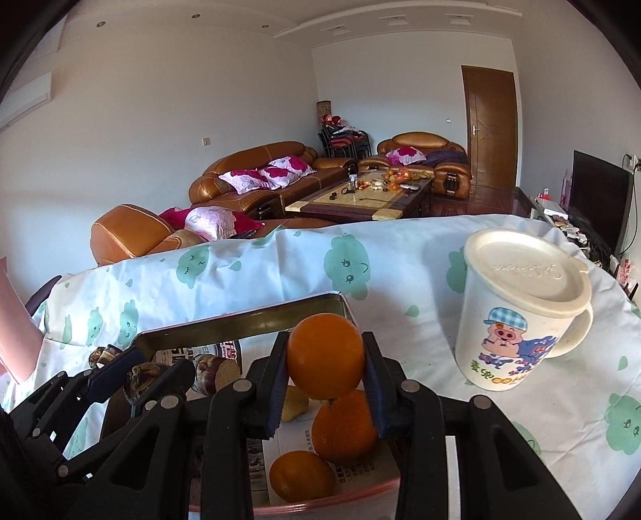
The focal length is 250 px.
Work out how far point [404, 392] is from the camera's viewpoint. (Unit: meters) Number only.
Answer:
0.072
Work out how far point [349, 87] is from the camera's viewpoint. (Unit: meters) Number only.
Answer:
3.364
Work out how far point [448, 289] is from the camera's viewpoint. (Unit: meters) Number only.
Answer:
0.214
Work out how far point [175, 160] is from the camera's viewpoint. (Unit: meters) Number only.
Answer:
2.053
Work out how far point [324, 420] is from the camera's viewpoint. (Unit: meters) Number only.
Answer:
0.115
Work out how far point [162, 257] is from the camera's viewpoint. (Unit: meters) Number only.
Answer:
0.273
